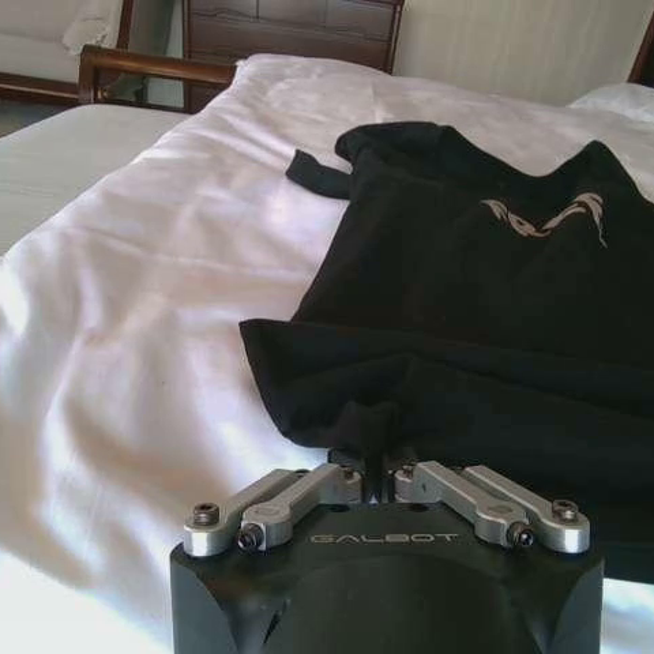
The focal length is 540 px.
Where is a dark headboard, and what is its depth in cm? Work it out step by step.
Position in the image: (225, 30)
Edges: (184, 36), (397, 36)
Size in pixels = 397 - 184 = 213 px
Actual size ~ 112.9 cm
Depth = focal length * actual size / size in pixels = 540 * 112.9 / 213 = 286.2 cm
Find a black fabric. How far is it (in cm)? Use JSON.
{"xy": [556, 333], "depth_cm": 32.0}
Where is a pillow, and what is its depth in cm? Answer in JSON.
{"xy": [105, 30], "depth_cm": 265.1}
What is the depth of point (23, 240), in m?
0.350
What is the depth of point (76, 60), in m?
2.690
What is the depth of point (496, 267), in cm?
36.9
